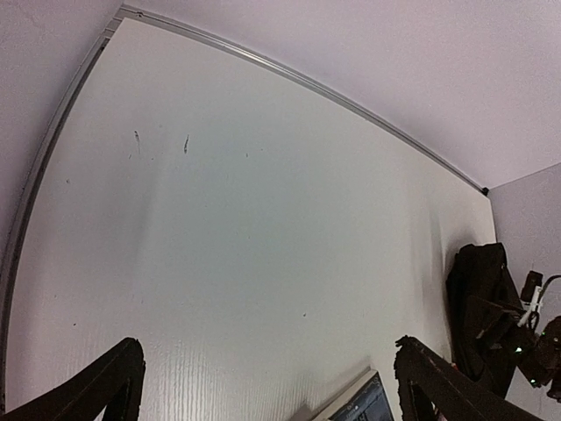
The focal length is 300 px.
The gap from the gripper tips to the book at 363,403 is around 0.365 m.
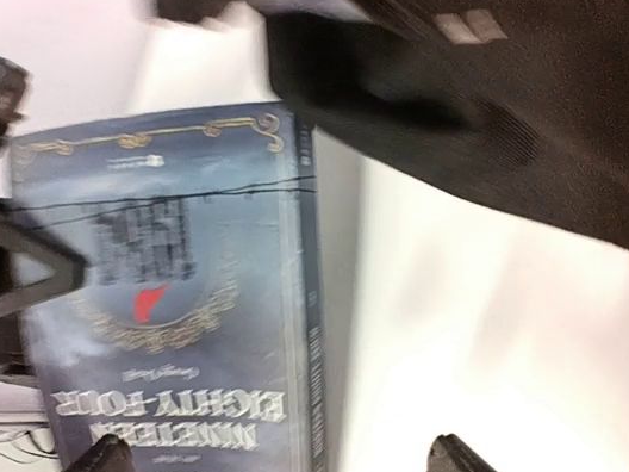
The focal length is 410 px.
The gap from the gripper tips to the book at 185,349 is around 0.104 m.
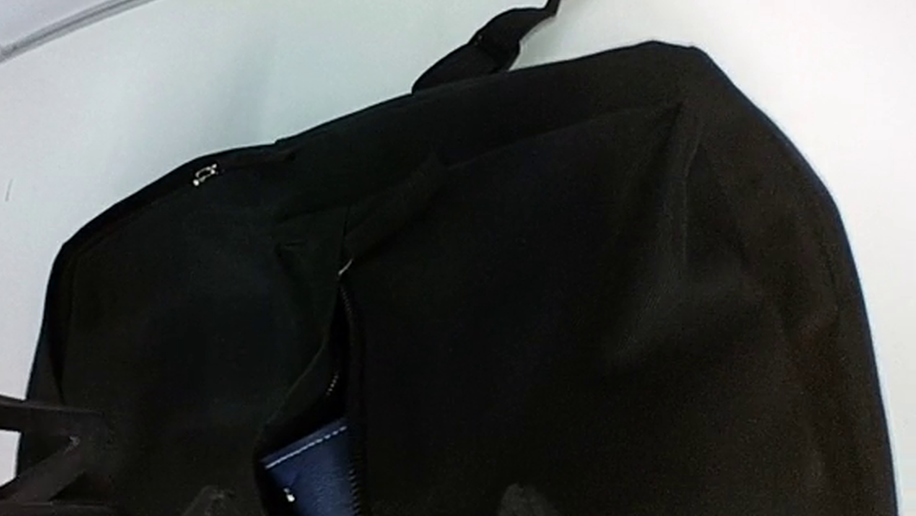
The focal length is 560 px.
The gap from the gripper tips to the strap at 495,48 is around 0.302 m.
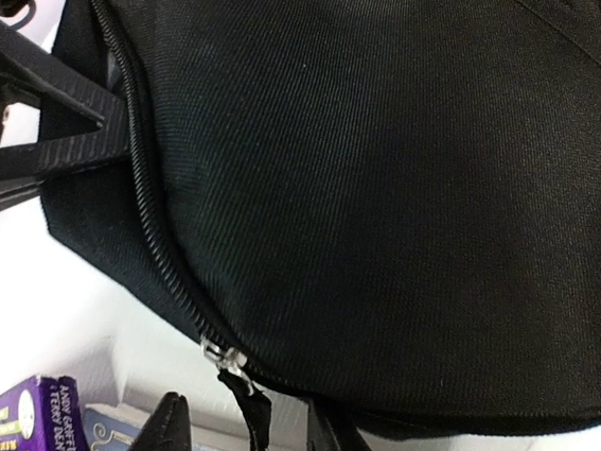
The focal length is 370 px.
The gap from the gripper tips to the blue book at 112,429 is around 0.083 m.
